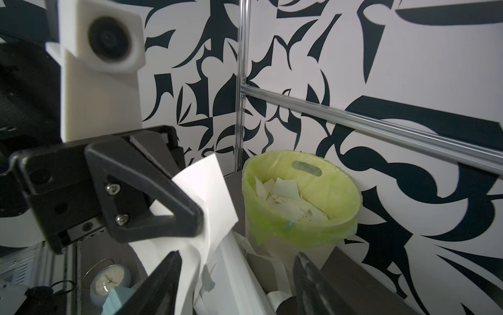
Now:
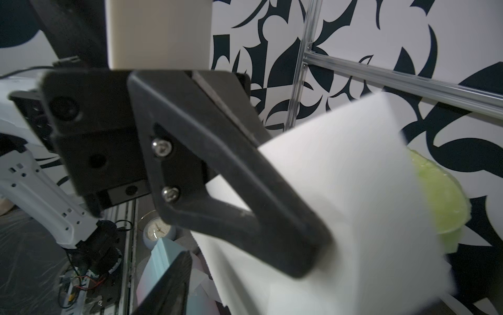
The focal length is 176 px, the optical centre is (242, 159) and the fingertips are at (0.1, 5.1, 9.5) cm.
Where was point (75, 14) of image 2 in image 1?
[16, 96]
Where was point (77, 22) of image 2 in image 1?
[18, 102]
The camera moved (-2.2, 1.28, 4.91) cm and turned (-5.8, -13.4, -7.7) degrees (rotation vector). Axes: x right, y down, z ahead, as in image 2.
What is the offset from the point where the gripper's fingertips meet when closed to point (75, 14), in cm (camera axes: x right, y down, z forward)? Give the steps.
Same point in image 1: (16, 96)
Lens distortion: small, but non-square pixels can throw off triangulation
Depth by eye ~ 10.7 cm
Right of the camera ~ -10.1 cm
Down from the camera ~ -8.2 cm
Offset = (right, down, depth) - fingertips = (-10.1, -8.2, 10.7) - (0.1, 5.1, 9.5) = (-10.2, -13.3, 1.2) cm
Between the fingers? no
